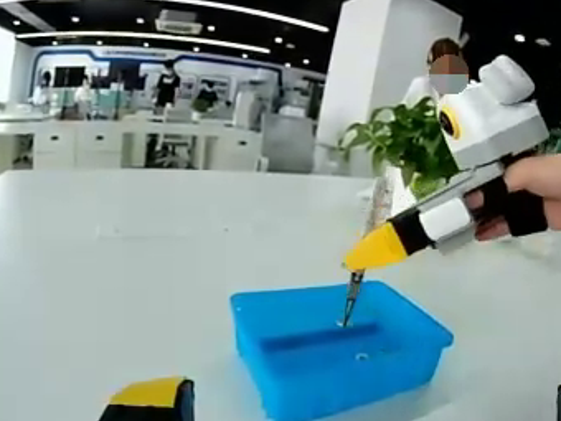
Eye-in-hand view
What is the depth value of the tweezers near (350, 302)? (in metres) Approximately 0.262 metres.
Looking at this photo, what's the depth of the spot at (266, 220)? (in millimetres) Roughly 705 millimetres.
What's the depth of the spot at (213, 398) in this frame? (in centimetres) 24.7 centimetres from the camera.
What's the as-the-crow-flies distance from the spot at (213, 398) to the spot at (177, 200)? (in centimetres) Roughly 57.7 centimetres.
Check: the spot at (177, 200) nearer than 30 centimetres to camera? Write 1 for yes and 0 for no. 0
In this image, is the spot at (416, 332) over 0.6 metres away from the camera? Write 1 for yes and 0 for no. 0
